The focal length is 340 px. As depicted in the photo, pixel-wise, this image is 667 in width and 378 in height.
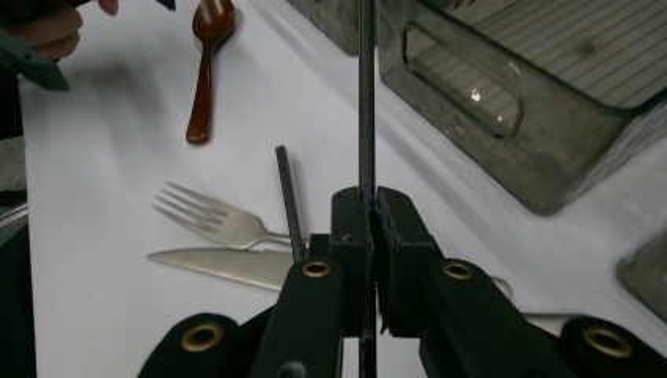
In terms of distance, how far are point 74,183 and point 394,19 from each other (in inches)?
9.72

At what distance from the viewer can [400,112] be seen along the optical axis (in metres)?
0.23

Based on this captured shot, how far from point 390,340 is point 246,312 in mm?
74

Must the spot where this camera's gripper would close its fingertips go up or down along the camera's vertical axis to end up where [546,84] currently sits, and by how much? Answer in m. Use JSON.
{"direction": "up", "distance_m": 0.047}

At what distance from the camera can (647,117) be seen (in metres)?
0.12

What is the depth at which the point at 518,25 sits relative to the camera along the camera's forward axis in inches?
10.40

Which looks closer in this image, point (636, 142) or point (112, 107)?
point (636, 142)

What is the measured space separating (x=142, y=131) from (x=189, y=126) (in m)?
0.05

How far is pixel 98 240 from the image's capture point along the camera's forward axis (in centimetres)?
21.6

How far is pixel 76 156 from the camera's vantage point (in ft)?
0.86

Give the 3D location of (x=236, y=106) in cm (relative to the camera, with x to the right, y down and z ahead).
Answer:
(-7.4, -6.4, 26.4)

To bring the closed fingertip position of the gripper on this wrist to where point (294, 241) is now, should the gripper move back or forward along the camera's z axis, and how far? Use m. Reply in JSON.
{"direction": "forward", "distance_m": 0.075}

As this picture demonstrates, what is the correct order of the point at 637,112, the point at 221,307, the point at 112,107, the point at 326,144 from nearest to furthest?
the point at 637,112
the point at 221,307
the point at 326,144
the point at 112,107

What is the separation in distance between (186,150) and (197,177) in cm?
2.9

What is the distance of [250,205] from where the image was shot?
0.693ft

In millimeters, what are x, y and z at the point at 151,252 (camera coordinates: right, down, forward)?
(-109, 38, 204)

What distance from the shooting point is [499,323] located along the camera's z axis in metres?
0.05

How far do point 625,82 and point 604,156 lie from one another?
0.399 ft

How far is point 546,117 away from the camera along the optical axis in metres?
0.14

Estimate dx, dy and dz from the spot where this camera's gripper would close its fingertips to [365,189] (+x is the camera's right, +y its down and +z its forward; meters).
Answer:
(0.001, -0.006, -0.012)

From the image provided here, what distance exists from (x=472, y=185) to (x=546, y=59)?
0.404 ft

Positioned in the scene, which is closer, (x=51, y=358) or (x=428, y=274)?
(x=428, y=274)

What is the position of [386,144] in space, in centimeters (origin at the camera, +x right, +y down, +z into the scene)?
(3.4, -2.9, 22.0)

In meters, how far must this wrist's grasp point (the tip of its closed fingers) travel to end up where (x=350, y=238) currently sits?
0.04

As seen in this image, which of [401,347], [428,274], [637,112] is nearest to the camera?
[428,274]

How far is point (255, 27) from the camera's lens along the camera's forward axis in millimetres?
321

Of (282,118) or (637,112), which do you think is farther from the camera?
(282,118)
